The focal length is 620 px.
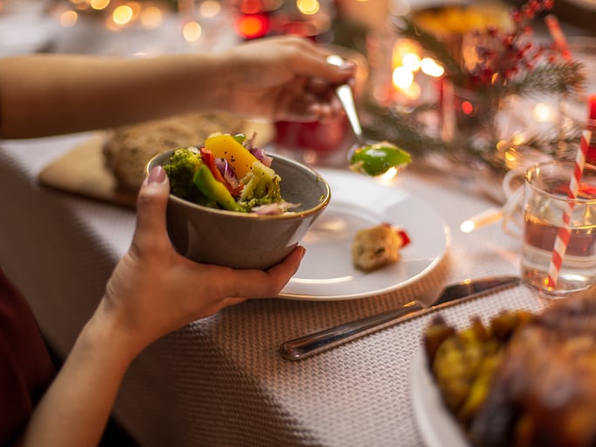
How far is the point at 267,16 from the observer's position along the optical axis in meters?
1.51

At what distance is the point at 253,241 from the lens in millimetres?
615

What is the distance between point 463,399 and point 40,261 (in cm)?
93

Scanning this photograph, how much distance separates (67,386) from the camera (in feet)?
2.03

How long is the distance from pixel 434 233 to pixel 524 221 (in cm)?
13

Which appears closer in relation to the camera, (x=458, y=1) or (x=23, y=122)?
(x=23, y=122)

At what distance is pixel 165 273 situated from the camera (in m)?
0.61

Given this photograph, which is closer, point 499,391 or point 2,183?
point 499,391

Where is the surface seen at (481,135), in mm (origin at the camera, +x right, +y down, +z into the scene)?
(331, -159, 1119)

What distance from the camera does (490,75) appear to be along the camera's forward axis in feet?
3.29

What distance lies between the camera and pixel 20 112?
95 cm

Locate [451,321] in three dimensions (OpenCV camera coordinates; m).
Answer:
(0.18, 0.11, 0.72)

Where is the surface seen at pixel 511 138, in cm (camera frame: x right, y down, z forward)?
(36, -14, 105)

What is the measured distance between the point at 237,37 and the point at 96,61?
0.66m

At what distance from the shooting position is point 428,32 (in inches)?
43.4

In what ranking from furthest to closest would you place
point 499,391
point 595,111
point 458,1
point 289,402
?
point 458,1 → point 595,111 → point 289,402 → point 499,391

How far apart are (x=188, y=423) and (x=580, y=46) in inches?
38.4

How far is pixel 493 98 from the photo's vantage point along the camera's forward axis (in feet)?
3.38

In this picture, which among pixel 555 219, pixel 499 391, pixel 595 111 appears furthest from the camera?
pixel 595 111

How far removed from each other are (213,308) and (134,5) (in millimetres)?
1378

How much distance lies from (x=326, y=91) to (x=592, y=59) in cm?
53

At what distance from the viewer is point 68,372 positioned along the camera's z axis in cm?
63

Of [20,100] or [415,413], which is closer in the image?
[415,413]
